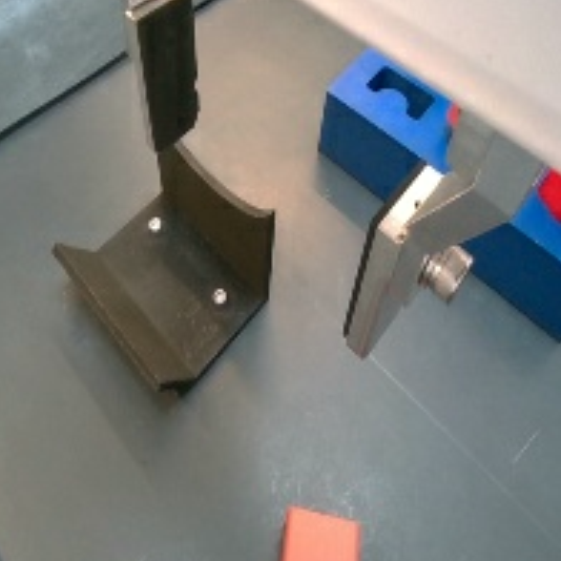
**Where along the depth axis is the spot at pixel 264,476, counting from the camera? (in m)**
0.285

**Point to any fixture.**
167,293

